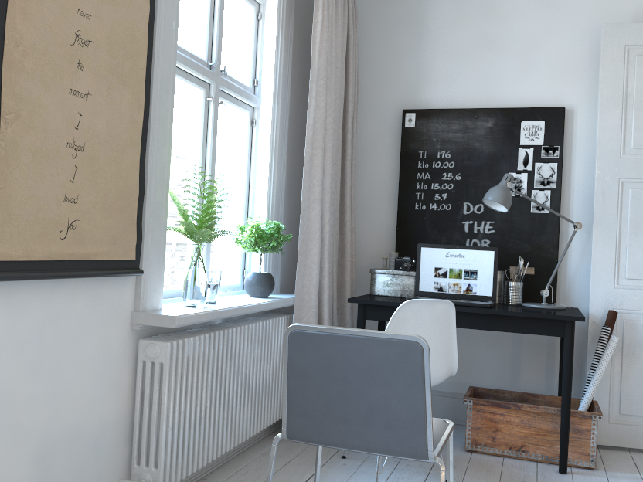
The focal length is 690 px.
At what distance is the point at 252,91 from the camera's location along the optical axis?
11.9 ft

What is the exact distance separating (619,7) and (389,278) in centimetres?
205

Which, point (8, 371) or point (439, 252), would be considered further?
point (439, 252)

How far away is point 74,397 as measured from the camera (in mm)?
2174

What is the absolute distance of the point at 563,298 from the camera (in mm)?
4041

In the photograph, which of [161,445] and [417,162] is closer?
[161,445]

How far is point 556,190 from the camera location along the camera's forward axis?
401 centimetres

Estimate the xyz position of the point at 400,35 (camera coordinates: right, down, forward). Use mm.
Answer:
(503, -1311, 4366)

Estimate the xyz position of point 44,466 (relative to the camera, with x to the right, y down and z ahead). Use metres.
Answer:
(-0.84, 0.68, 2.05)

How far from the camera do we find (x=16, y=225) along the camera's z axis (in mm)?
1853

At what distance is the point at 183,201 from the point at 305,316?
3.29 ft

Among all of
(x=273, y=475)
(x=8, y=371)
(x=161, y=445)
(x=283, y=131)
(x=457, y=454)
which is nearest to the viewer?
(x=8, y=371)

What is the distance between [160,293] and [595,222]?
2.48 meters

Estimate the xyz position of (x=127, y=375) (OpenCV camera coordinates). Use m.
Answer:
(-0.70, 0.48, 2.46)

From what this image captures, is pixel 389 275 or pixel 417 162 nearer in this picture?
pixel 389 275

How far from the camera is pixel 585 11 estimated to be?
4.04m

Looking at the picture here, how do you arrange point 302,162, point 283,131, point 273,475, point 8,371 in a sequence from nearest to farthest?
point 8,371
point 273,475
point 283,131
point 302,162

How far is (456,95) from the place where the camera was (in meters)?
4.25

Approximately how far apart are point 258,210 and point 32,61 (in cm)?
189

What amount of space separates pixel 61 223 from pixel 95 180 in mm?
204

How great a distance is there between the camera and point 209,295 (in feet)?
9.52

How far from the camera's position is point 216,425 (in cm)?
286

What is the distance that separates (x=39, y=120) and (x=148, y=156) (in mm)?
602
